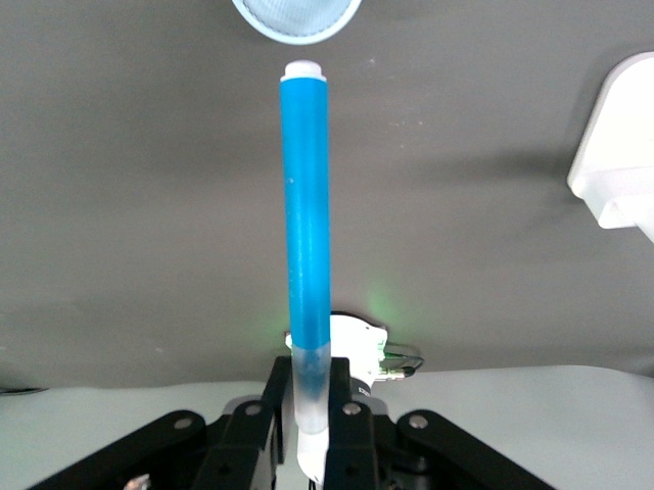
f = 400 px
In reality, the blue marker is 1.4 cm wide.
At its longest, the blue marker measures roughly 13.8 cm.
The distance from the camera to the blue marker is 11.7 cm.
